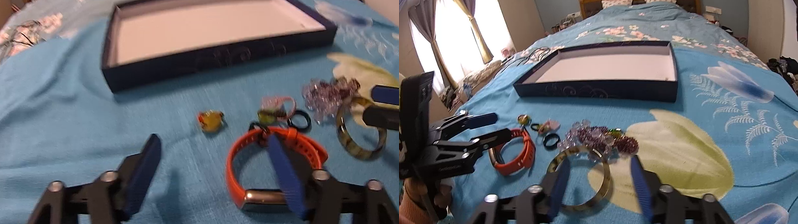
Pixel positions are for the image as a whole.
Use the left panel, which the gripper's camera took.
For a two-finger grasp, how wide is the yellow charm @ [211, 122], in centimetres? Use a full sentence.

The yellow charm @ [211, 122] is roughly 2.0 cm across.

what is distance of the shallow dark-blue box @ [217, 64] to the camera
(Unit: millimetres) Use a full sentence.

The shallow dark-blue box @ [217, 64] has a depth from the camera of 203 mm.

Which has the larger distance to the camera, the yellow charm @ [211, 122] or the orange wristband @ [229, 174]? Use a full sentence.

Of the pair the yellow charm @ [211, 122] and the orange wristband @ [229, 174], the one farther out is the yellow charm.

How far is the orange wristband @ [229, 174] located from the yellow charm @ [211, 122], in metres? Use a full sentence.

Measured point to point, the orange wristband @ [229, 174] and the yellow charm @ [211, 122] are 0.046 m apart.

